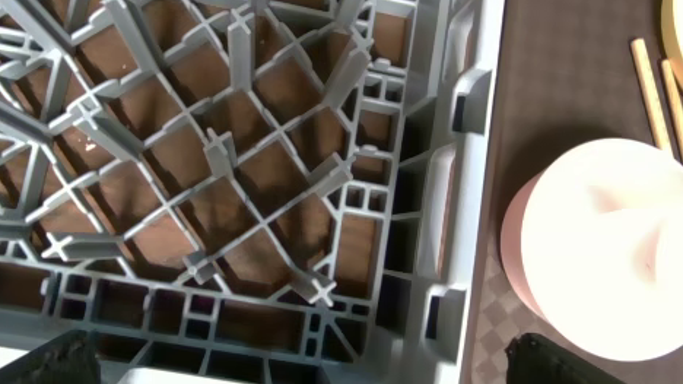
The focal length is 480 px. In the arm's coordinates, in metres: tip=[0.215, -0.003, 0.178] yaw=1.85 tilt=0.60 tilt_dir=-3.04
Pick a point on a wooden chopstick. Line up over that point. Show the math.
Wooden chopstick: at (639, 53)
Where the gripper would land: (258, 291)
Offset right in the image: about 0.253 m
Offset up in the image: about 0.156 m
Image right, in the arm's axes = (cos(yaw), sin(yaw)) = (cos(1.85), sin(1.85)) = (-0.276, 0.961)
Image up, in the arm's axes = (-sin(yaw), cos(yaw)) = (-0.961, -0.276)
Move = offset right * image right + offset up * image up = 0.253 * (-0.276, 0.961) + 0.156 * (-0.961, -0.276) = (-0.220, 0.200) m
Target = tip + move = (0.215, -0.003) + (-0.220, 0.200) = (-0.005, 0.197) m
Length of the move = sqrt((-0.220)^2 + 0.200^2) = 0.297 m
Lined up before the move (within 0.02 m)? 0.297 >= 0.02, so no
